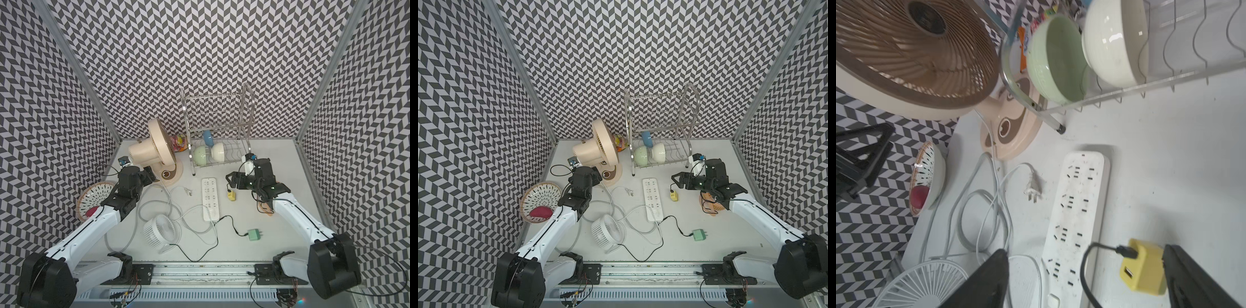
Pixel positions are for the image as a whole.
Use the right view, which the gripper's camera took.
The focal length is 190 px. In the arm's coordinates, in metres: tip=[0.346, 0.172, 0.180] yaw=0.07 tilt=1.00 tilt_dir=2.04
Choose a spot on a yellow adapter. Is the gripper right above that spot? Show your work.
Yellow adapter: at (1143, 265)
Where the gripper would land: (1133, 244)
Offset right in the image ≈ 0.008 m
Offset up in the image ≈ -0.016 m
Image right, in the arm's axes = (cos(yaw), sin(yaw)) = (cos(0.07), sin(0.07)) = (0.998, 0.070)
Image up, in the arm's axes = (-sin(yaw), cos(yaw)) = (-0.070, 0.998)
Move = offset right × image right + offset up × image up = 0.008 × (0.998, 0.070) + (-0.016) × (-0.070, 0.998) = (0.009, -0.015) m
Goal = tip + move = (0.346, 0.172) + (0.009, -0.015) = (0.355, 0.157) m
Distance to move = √(0.009² + (-0.015)²) = 0.017 m
Lined up (within 0.02 m)? 0.017 < 0.02, so yes
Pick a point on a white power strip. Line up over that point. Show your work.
White power strip: at (1080, 204)
Where the gripper would land: (1133, 244)
Offset right in the image ≈ -0.070 m
Offset up in the image ≈ 0.043 m
Image right, in the arm's axes = (cos(yaw), sin(yaw)) = (cos(0.07), sin(0.07)) = (0.998, 0.070)
Image up, in the arm's axes = (-sin(yaw), cos(yaw)) = (-0.070, 0.998)
Move = offset right × image right + offset up × image up = -0.070 × (0.998, 0.070) + 0.043 × (-0.070, 0.998) = (-0.073, 0.038) m
Goal = tip + move = (0.346, 0.172) + (-0.073, 0.038) = (0.273, 0.210) m
Distance to move = √((-0.073)² + 0.038²) = 0.082 m
Already lined up (within 0.02 m)? 0.082 ≥ 0.02, so no
